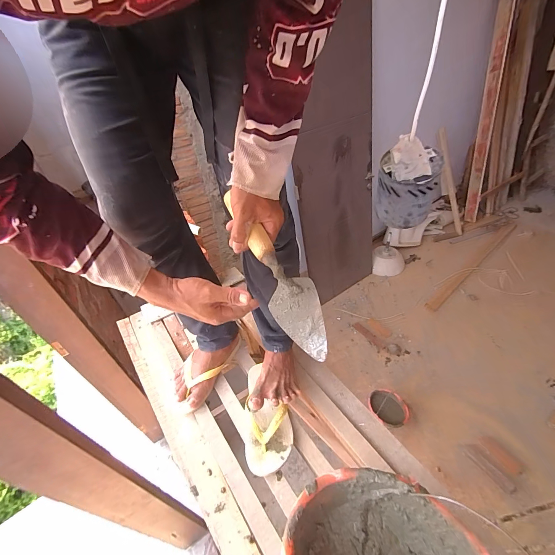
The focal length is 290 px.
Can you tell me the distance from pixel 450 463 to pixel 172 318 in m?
2.12

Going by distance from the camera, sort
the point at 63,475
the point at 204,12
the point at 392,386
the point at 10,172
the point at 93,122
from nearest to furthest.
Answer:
the point at 10,172, the point at 204,12, the point at 93,122, the point at 63,475, the point at 392,386

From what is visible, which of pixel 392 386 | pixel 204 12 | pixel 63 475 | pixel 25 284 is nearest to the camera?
pixel 204 12

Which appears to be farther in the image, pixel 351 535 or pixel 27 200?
pixel 351 535

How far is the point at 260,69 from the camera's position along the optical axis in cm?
35.0

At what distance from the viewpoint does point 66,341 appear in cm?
110.3

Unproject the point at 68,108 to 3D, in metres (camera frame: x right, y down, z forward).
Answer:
(-0.308, -0.248, 0.420)

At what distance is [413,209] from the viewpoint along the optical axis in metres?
0.71

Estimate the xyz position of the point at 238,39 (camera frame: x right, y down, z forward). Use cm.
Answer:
(-5.2, -31.9, 38.3)

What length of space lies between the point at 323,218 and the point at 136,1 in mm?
2463

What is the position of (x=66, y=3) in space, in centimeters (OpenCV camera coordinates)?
(-16.1, -21.0, 21.9)

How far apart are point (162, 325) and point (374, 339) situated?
2.29m

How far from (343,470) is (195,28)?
646mm

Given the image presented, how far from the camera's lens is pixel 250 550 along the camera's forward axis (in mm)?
493

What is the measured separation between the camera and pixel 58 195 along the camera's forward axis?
1.182ft

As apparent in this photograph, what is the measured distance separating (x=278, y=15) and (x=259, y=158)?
14.7 cm

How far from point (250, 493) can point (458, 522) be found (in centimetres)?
34.7

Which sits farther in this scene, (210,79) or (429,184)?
(429,184)

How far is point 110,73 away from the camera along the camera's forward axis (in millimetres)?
405

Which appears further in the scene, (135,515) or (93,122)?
(135,515)

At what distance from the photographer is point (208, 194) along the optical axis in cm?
228.3

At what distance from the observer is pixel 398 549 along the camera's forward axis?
425mm

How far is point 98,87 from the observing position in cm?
40.7
